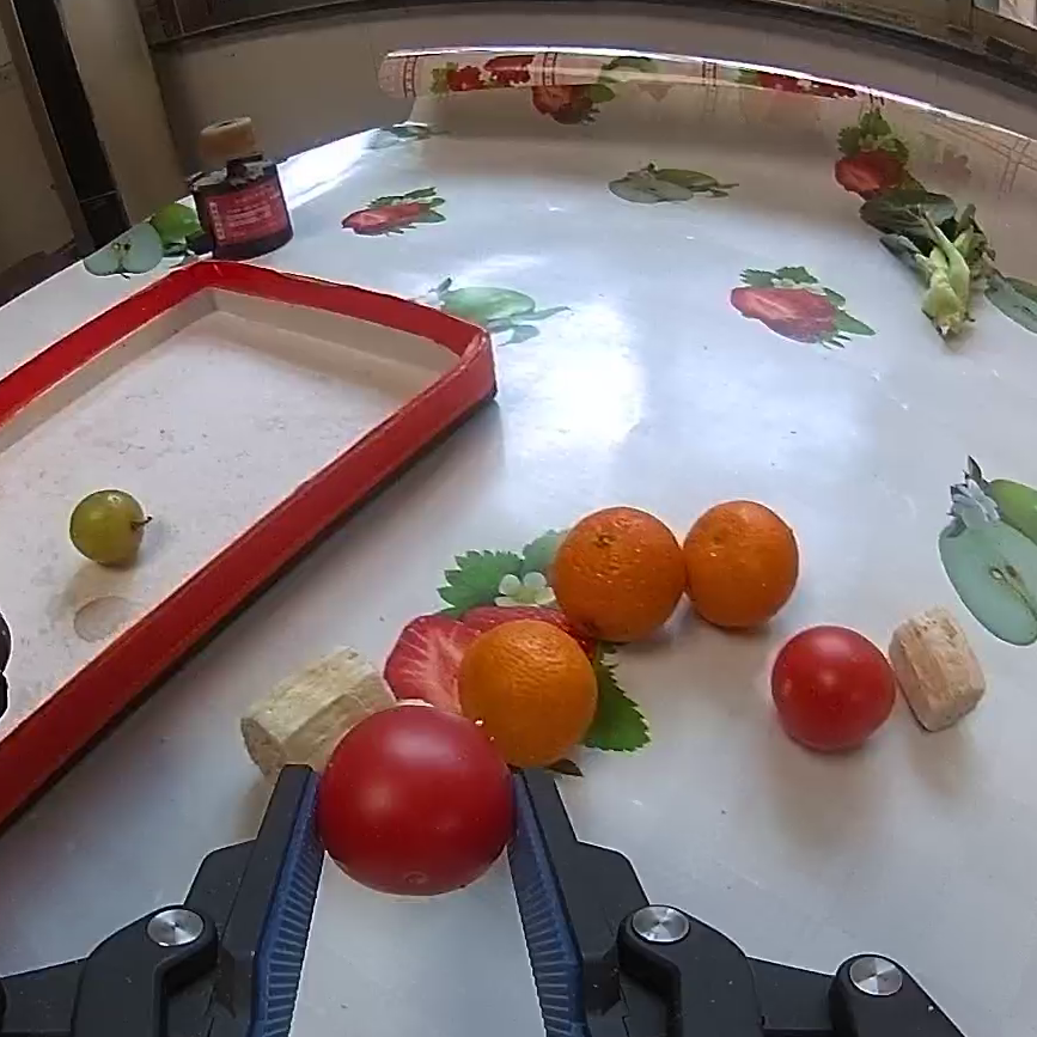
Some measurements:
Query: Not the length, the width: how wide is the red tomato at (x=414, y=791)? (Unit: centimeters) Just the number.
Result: 3.0
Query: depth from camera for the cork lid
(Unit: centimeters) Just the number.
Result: 37.4
